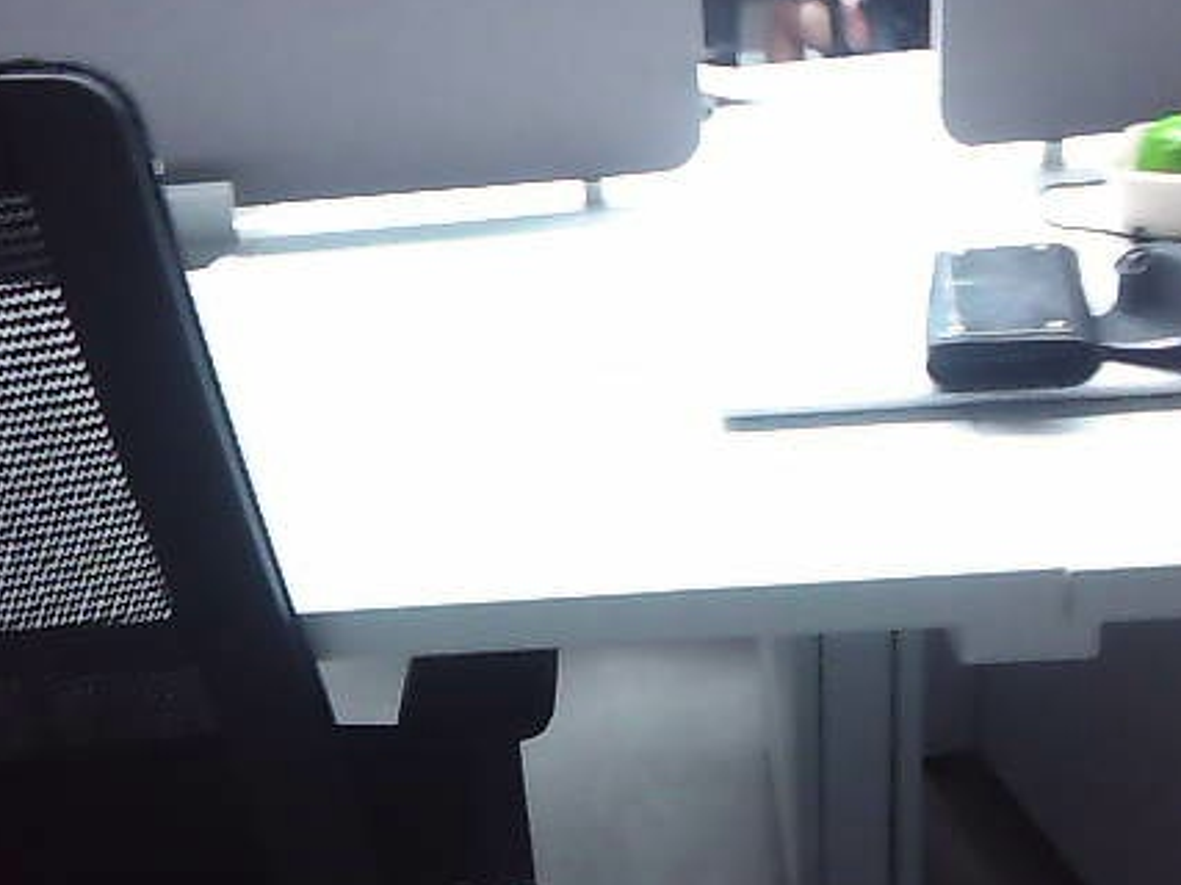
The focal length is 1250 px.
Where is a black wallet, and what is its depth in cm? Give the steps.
Pixel: (1010, 324)
Opposite edges: (931, 321), (1088, 313)
Size in pixels = sqrt((1088 - 931)^2 + (321 - 313)^2) = 157 px
Real size ≈ 7.7 cm
Depth = focal length * real size / size in pixels = 1250 * 7.7 / 157 = 61.3 cm
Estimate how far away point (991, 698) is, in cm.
152.2
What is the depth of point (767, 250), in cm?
95.6
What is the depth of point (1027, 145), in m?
1.163
